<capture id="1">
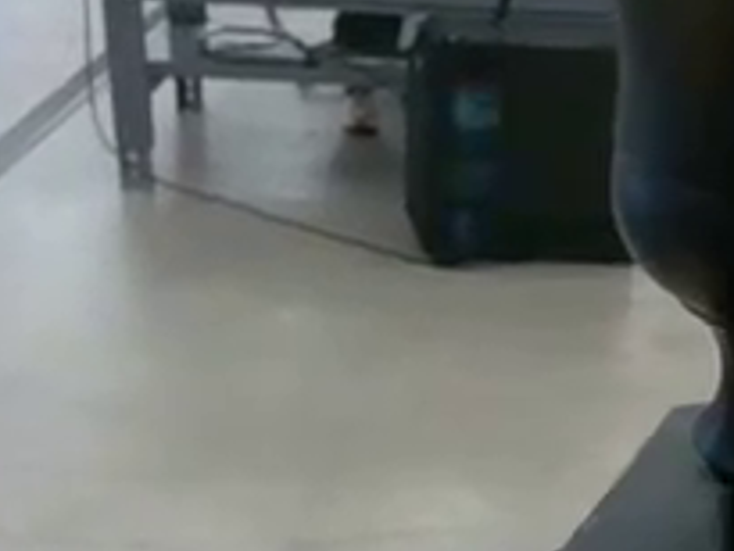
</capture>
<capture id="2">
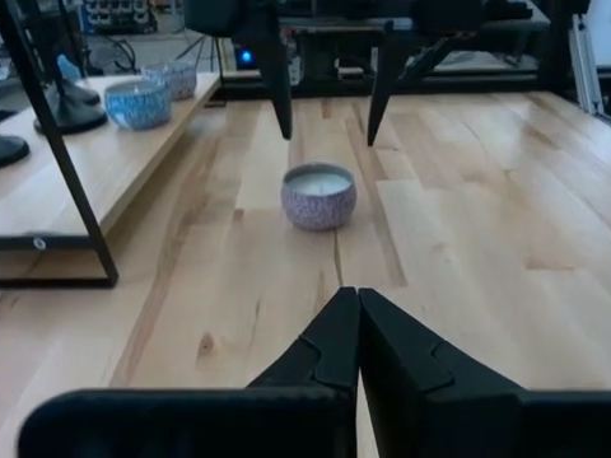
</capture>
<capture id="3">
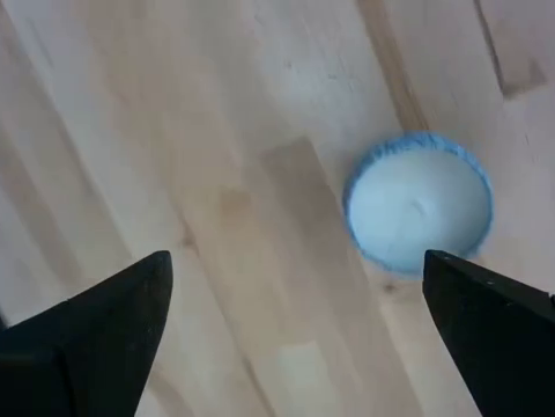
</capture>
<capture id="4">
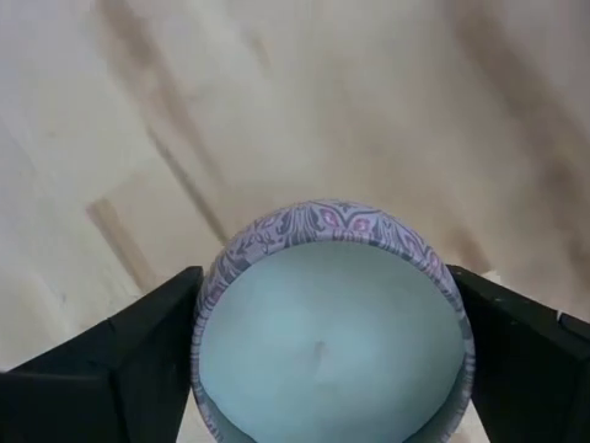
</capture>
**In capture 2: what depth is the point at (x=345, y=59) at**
approximately 0.65 m

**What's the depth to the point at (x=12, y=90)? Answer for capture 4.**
approximately 0.17 m

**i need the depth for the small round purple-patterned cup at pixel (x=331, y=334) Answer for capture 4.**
approximately 0.09 m

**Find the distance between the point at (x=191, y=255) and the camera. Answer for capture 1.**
approximately 2.64 m

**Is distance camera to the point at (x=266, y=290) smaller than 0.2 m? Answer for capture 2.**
no

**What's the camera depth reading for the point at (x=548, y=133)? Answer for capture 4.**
approximately 0.15 m

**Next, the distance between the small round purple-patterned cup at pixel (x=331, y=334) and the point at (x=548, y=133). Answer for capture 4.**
approximately 0.12 m

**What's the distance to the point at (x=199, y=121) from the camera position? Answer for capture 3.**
approximately 0.20 m

